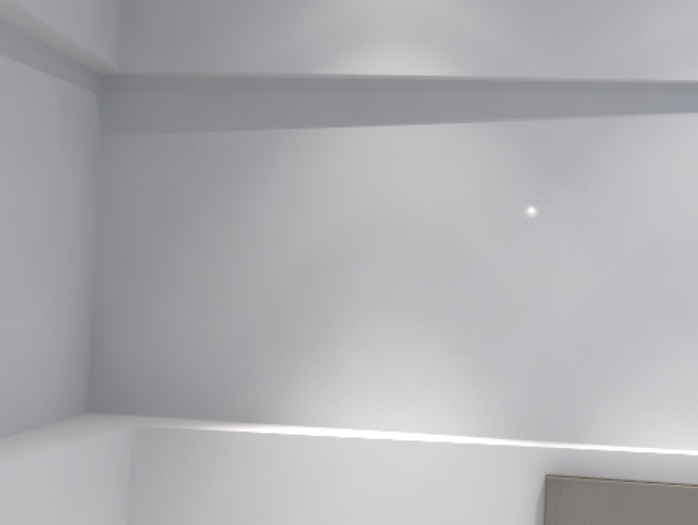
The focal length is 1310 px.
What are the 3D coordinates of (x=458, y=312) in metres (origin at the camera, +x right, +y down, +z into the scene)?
(0.34, 0.15, 4.10)

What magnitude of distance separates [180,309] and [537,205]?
3.83 feet

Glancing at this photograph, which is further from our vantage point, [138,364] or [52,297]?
[138,364]

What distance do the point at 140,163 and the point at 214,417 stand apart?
2.79 feet

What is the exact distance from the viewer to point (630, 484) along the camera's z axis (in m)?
3.83

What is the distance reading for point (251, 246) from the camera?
13.7ft

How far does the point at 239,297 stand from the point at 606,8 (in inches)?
56.5

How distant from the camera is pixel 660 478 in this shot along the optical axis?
3.93 m

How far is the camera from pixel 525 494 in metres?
3.93

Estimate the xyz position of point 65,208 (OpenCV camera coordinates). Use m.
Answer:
(-0.86, -0.16, 3.92)

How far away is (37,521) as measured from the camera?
322 centimetres

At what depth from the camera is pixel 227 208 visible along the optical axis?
4.19 metres

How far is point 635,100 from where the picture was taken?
406 centimetres

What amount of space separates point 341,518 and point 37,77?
5.12ft

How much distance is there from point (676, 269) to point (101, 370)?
5.97ft

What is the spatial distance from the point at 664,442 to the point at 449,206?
952 millimetres

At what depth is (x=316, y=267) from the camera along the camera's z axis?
4.15 m

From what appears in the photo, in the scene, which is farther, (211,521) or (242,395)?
(242,395)

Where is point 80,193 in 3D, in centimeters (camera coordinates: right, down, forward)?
(-84, -22, 406)

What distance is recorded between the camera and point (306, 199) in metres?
4.16

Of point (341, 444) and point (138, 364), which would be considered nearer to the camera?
point (341, 444)
